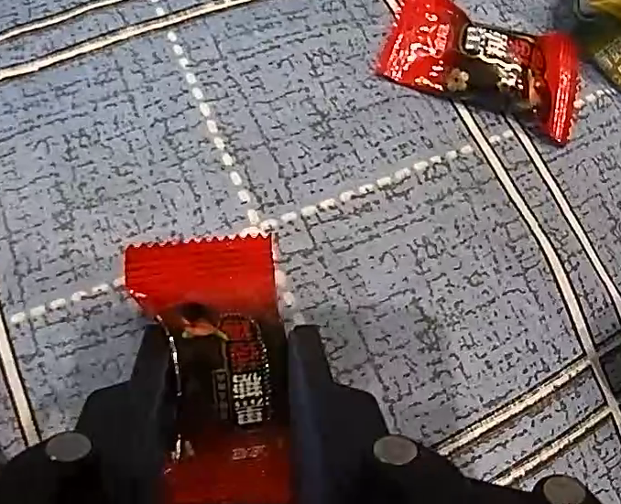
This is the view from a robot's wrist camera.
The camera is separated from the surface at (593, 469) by 5.1 in.
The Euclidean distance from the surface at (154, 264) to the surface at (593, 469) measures 4.9 in.
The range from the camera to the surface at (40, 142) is 5.4 in.
